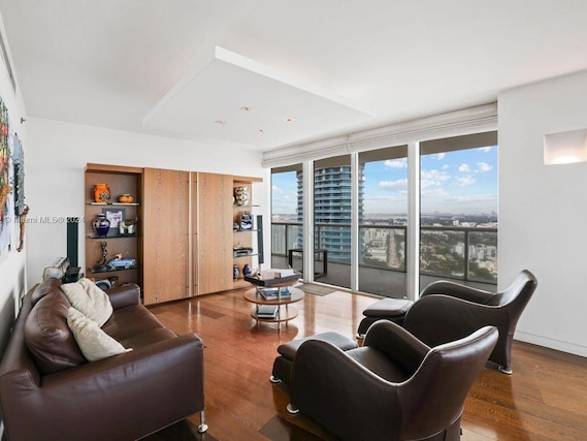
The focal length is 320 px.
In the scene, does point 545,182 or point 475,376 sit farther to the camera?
point 545,182

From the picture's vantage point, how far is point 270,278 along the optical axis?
356 cm

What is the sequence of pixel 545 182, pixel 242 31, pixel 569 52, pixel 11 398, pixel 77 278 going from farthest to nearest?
pixel 77 278
pixel 545 182
pixel 569 52
pixel 242 31
pixel 11 398

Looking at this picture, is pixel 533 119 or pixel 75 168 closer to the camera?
pixel 533 119

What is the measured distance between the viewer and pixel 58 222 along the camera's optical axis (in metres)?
3.95

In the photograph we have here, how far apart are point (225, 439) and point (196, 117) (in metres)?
2.64

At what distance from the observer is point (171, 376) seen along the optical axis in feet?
5.73

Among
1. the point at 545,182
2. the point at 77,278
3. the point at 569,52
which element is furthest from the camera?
the point at 77,278

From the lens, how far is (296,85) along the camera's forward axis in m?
2.36

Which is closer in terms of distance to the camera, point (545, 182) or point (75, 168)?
point (545, 182)

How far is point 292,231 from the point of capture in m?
5.99

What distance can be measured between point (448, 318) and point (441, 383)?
141cm

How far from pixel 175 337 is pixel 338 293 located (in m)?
3.24

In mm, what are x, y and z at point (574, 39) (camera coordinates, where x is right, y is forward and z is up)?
(1971, 2261, 1270)

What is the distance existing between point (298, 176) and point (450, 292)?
139 inches

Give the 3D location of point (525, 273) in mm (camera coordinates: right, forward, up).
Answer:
(1882, 2601, -427)

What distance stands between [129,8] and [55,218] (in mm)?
3194

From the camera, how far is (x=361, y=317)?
12.5 feet

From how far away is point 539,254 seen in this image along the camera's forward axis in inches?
121

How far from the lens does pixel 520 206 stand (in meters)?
3.16

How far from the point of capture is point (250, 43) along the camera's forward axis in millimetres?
2230

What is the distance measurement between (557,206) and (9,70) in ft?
15.5

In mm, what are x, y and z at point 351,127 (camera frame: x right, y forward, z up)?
(804, 4429, 1300)
